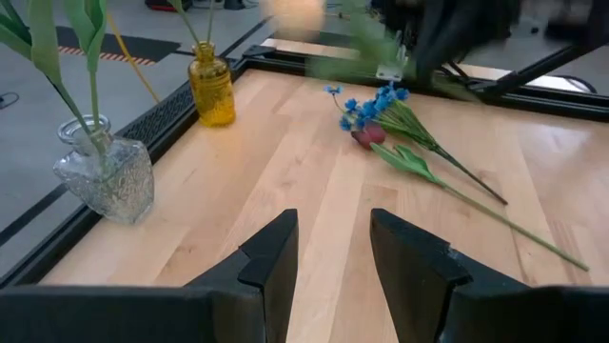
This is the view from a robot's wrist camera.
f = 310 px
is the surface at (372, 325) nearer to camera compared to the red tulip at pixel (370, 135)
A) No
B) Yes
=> B
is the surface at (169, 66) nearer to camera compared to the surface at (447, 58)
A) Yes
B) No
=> B
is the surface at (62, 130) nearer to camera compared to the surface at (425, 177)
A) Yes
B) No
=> A
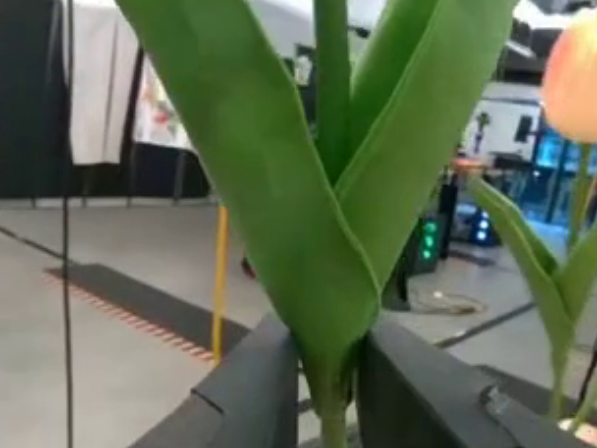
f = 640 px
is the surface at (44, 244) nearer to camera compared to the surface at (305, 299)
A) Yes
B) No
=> B
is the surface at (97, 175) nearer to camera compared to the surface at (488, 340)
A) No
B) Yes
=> A
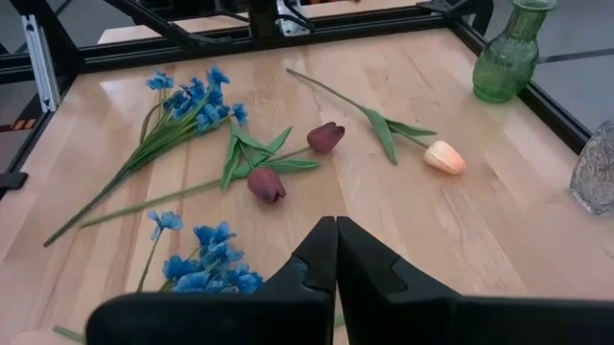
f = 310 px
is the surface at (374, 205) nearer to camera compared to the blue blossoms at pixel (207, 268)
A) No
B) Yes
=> A
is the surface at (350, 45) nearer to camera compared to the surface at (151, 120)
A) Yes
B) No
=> B
